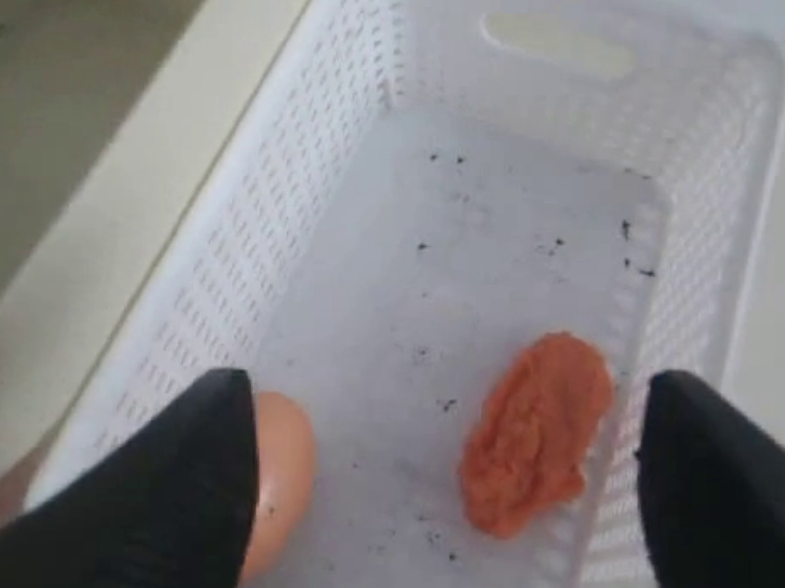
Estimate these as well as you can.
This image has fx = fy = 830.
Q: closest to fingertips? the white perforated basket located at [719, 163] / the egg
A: the egg
